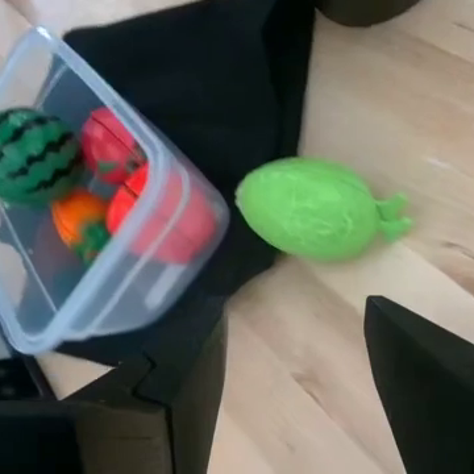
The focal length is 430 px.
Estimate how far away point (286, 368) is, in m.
0.233
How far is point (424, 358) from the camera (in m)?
0.077
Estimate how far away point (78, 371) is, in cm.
30.7
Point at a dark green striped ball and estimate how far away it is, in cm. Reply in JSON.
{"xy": [26, 156], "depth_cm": 23.8}
